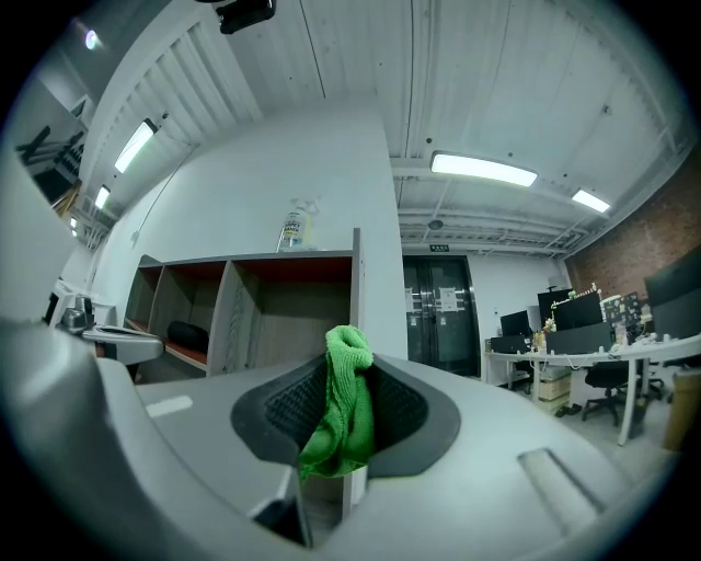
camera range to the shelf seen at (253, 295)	0.4 metres
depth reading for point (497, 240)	2.6 metres
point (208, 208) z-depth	0.6 metres
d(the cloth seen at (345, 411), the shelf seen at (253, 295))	0.4 metres
